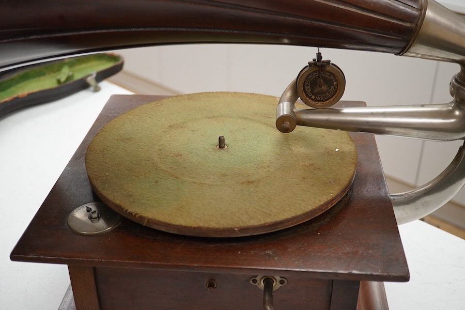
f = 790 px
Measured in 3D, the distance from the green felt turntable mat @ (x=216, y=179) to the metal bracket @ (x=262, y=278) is 9.9 cm.
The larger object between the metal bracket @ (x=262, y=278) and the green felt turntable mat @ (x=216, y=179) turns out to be the green felt turntable mat.
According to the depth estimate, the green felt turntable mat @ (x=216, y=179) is 70.5 cm from the camera.
